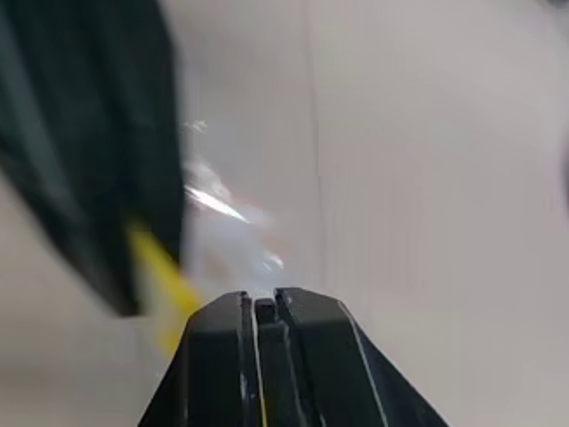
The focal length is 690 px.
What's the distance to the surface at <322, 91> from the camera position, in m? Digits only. 0.302
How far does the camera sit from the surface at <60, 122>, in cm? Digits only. 10.6
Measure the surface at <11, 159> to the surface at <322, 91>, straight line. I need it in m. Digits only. 0.207
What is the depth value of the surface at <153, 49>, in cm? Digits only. 11.4
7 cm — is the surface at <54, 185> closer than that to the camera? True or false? false
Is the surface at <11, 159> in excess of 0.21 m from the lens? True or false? false
